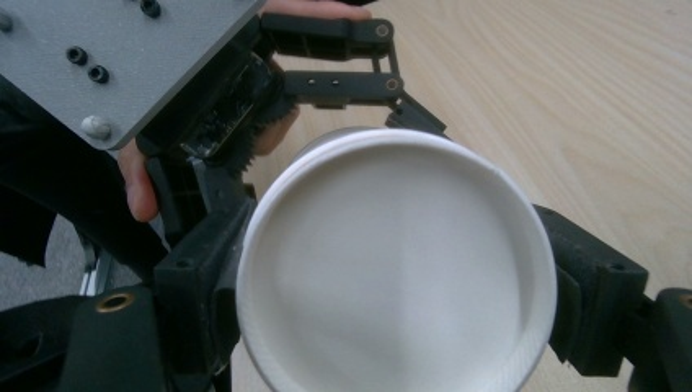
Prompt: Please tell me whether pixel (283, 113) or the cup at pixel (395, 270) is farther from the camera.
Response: pixel (283, 113)

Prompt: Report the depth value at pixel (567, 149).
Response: about 23.6 cm

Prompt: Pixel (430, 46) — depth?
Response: about 33.3 cm

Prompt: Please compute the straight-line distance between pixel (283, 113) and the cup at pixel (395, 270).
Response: about 10.0 cm

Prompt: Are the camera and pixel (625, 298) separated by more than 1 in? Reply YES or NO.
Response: YES

